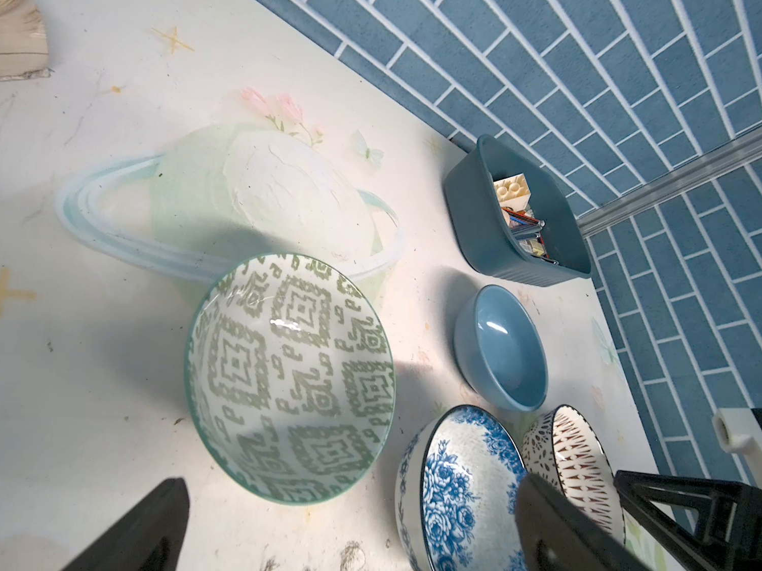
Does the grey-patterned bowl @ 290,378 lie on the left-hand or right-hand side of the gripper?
Going by the photo, left.
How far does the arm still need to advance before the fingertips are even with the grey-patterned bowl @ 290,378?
94 mm.
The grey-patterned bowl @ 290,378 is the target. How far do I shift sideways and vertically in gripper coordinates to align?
It's 35 mm to the left and 47 mm down in the gripper's frame.
